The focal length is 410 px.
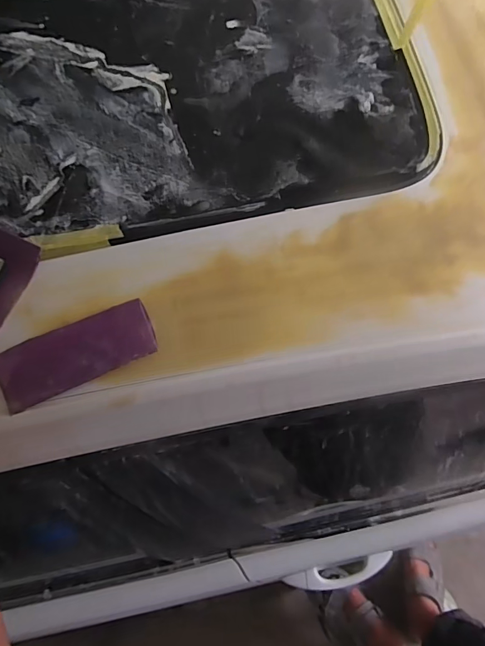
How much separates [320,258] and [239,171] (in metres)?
0.124

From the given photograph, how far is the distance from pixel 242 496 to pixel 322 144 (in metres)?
0.416

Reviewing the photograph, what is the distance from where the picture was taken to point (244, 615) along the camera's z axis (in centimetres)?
161.9

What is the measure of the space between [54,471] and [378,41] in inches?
23.16

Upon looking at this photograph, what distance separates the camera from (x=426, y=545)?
1.094 meters

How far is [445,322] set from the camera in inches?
15.52

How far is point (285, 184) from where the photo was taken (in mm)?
413

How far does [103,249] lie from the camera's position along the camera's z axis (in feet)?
1.315

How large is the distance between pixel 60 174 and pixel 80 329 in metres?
0.171

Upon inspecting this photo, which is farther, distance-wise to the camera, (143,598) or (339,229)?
(143,598)

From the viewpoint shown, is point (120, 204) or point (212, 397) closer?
point (212, 397)

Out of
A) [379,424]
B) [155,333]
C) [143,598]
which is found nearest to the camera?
[155,333]

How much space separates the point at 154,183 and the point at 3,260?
15.7 cm

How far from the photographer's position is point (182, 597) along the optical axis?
87.2 cm

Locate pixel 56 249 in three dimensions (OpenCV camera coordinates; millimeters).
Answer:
(-177, -71, 401)

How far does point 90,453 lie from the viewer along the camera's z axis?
39.8 cm

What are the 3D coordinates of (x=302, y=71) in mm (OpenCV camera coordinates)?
(68, -284, 453)

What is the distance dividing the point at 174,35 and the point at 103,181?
0.670 ft

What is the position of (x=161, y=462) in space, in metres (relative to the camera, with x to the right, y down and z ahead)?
(-0.083, 0.142, 0.433)

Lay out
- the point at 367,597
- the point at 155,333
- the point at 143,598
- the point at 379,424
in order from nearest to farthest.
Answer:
1. the point at 155,333
2. the point at 379,424
3. the point at 143,598
4. the point at 367,597

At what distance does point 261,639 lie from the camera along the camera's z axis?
1.593 meters

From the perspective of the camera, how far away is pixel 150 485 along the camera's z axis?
462 millimetres
